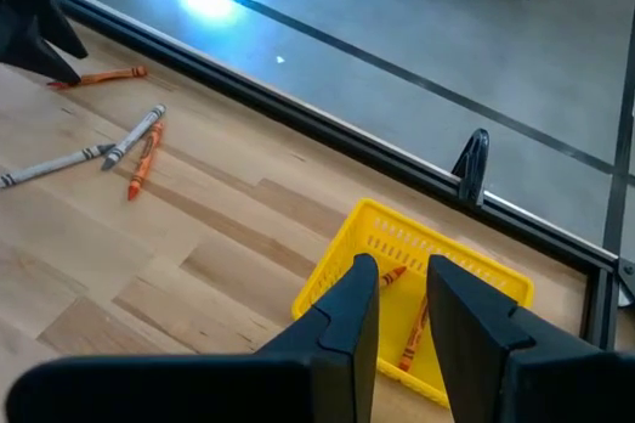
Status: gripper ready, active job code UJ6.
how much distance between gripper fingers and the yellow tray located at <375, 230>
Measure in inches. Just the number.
8.9
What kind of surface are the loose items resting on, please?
A light wooden tabletop
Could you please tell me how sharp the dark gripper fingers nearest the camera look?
Slightly blurry
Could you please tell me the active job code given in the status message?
The active job code is UJ6.
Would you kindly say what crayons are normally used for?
Crayons are normally used for drawing and colouring.
